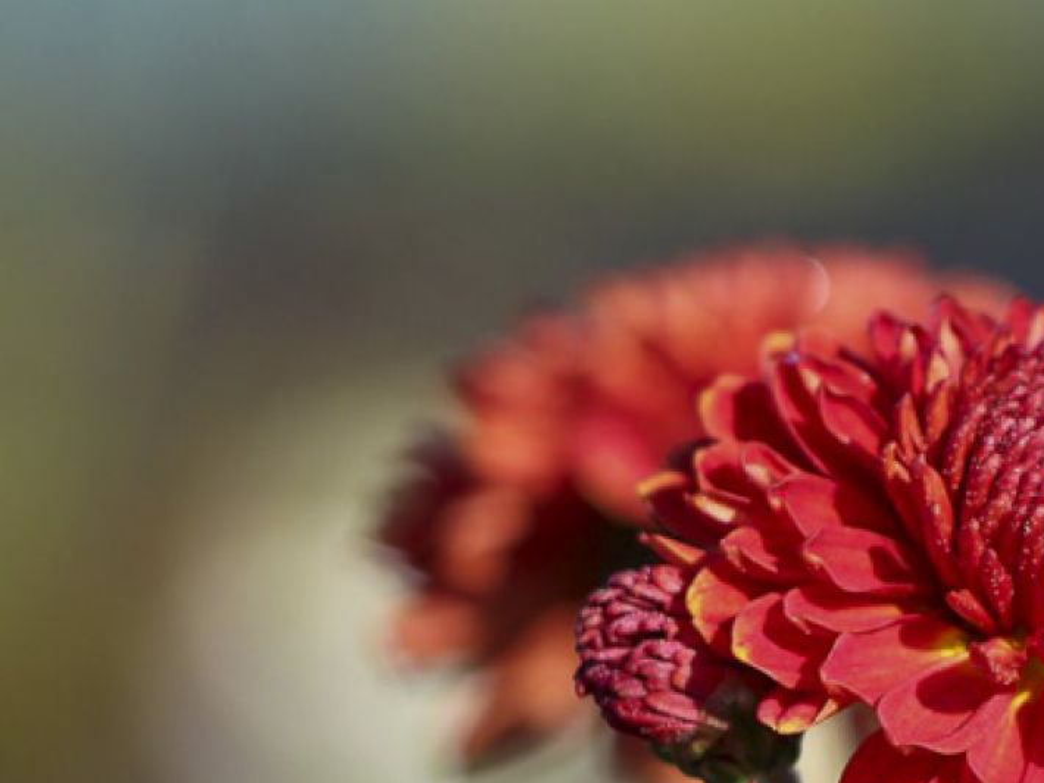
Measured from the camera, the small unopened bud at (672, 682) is 20cm away.
